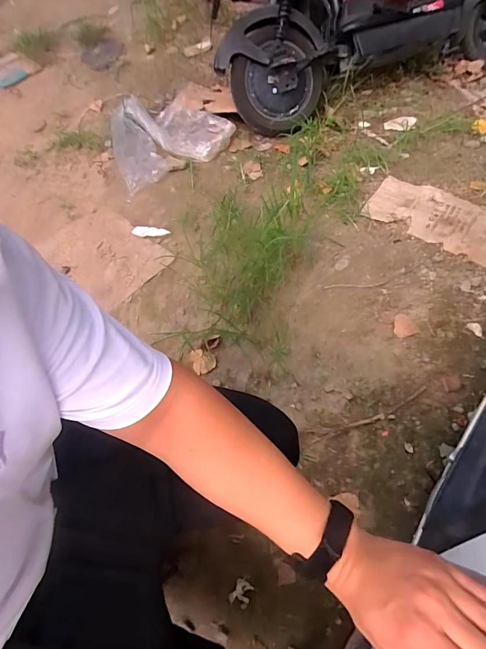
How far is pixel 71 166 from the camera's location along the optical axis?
137.4 centimetres

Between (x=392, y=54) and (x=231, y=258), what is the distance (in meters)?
1.073

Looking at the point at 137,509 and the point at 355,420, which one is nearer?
the point at 137,509

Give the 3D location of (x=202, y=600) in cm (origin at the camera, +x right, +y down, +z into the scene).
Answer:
(-7.8, 52.4, 69.5)

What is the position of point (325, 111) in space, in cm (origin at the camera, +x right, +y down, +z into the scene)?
(30.0, -77.0, 132.5)

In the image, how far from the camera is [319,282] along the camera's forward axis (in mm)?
1033

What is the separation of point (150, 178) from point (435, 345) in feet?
3.454

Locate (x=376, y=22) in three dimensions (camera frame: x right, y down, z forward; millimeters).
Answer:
(450, -1013, 1230)

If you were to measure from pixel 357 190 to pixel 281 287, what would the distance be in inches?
17.21

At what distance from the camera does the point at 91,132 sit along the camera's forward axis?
4.696 feet

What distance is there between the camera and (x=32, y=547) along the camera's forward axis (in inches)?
15.08

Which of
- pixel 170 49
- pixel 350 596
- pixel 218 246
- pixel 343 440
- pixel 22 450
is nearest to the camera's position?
pixel 22 450

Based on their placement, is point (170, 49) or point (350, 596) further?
point (170, 49)

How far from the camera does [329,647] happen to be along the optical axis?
648mm

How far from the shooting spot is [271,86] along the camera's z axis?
1.227 meters

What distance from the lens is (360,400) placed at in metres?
0.872

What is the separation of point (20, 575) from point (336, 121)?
144.9 cm

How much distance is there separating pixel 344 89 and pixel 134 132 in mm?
800

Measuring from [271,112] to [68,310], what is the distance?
1.231 metres

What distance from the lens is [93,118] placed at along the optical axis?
4.662ft

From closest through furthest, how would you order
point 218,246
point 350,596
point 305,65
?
point 350,596 < point 218,246 < point 305,65

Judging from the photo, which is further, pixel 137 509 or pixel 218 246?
pixel 218 246

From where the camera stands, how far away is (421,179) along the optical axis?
118.8cm
